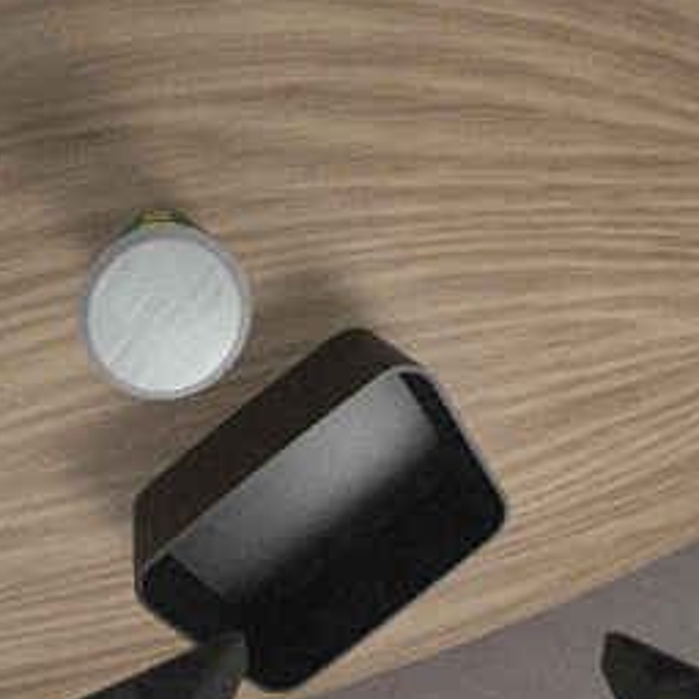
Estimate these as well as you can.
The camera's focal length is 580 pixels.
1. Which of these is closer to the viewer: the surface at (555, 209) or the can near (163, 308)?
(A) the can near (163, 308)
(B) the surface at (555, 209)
(A)
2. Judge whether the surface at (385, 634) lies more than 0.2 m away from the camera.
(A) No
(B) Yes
(B)
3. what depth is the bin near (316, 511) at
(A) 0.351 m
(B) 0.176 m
(A)
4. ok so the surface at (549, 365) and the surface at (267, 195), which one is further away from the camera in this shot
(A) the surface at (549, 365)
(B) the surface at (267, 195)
(A)
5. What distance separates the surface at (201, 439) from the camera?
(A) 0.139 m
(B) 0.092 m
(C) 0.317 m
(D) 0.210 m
(C)
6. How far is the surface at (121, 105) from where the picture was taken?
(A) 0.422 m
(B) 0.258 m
(B)
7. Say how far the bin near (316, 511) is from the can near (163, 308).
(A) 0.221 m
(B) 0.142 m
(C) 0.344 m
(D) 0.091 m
(A)
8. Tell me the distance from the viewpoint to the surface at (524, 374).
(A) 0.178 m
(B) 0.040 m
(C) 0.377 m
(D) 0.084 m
(C)
